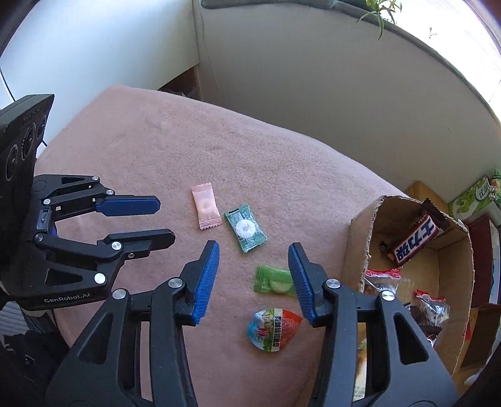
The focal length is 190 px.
In camera coordinates, the dark green mint packet at column 246, row 227 has a depth of 178 millimeters.
The span of the dark green mint packet at column 246, row 227 from edge to edge is 23 millimeters.
From the camera's viewpoint, the closer of the pink candy packet at column 206, row 206 and the round jelly cup at column 274, row 327 is the round jelly cup.
Between the light green candy at column 274, row 279 and the cardboard box at column 363, row 237, the greater distance from the camera belongs to the light green candy.
